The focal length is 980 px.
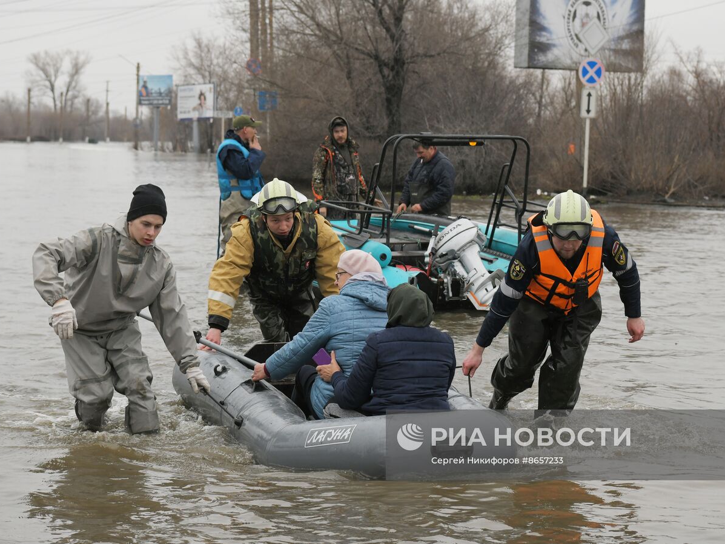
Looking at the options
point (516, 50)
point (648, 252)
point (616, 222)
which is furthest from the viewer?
point (516, 50)

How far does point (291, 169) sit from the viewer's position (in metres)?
32.1

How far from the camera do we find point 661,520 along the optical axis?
15.7 ft

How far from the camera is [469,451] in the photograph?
16.6 feet

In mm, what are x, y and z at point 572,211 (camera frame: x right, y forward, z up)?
(1153, 5353, 332)

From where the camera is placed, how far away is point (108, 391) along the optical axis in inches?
229

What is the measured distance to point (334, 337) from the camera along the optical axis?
5584mm

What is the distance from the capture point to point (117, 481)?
5.35 m

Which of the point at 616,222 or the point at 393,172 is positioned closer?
the point at 393,172

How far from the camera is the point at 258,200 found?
22.8 feet

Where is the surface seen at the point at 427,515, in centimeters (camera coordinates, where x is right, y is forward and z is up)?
(32, 474, -118)

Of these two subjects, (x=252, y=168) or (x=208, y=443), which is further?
(x=252, y=168)

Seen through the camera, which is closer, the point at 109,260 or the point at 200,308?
the point at 109,260

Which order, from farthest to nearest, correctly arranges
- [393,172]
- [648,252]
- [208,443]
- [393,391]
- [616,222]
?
[616,222] → [648,252] → [393,172] → [208,443] → [393,391]

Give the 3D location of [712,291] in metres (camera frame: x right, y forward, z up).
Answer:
(4.43, 12.27, -0.24)

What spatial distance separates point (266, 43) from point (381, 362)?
30794 millimetres

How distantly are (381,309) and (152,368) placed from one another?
3.52 m

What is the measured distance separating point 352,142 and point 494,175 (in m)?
15.5

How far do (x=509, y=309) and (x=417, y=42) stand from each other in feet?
79.1

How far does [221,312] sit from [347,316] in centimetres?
134

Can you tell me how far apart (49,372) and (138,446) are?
8.57 feet

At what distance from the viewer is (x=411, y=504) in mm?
4878

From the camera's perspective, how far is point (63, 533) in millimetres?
4581
